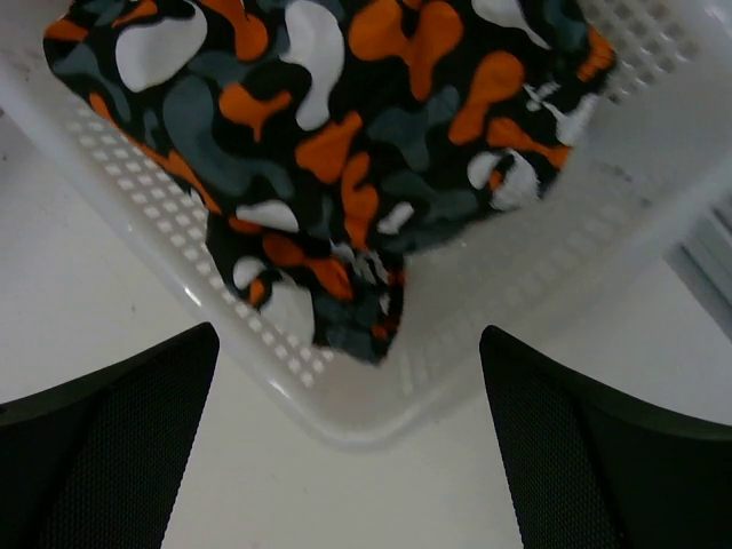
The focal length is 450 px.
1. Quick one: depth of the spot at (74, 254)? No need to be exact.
35 centimeters.
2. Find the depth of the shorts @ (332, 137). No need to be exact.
20 centimeters.
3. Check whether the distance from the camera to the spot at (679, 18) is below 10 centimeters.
No.
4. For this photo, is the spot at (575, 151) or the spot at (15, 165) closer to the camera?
The spot at (575, 151).
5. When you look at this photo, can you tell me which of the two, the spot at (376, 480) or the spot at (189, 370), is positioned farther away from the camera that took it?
The spot at (376, 480).
